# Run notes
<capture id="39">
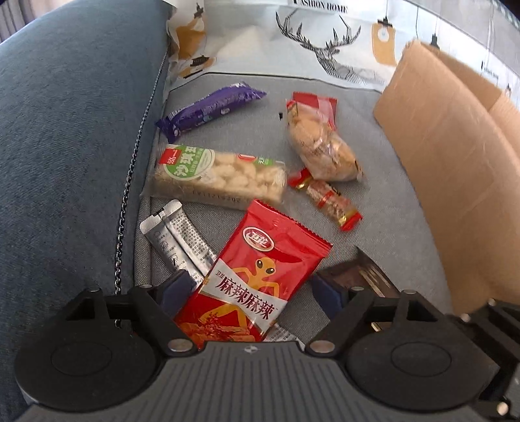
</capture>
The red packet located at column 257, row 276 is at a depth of 150 millimeters.
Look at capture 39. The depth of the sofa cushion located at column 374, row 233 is 200 millimeters.
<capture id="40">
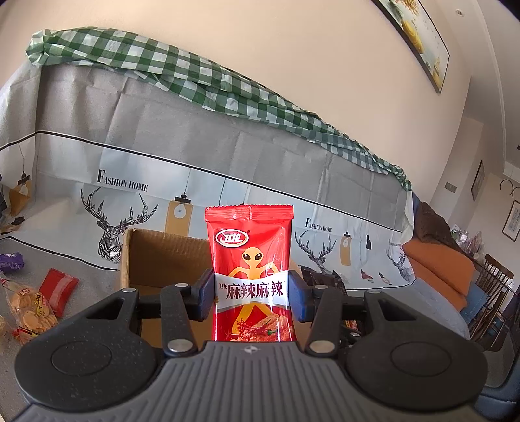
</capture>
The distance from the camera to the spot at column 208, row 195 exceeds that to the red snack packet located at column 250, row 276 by 456 millimeters.
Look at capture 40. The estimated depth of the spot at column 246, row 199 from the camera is 659 millimeters.
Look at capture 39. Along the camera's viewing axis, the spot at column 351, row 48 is 372 millimeters out.
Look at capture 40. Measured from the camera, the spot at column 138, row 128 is 480 millimeters away.
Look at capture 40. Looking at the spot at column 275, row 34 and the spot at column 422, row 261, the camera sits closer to the spot at column 275, row 34.
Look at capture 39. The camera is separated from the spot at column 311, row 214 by 201 millimeters.
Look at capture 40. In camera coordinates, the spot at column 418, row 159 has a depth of 1312 millimeters.
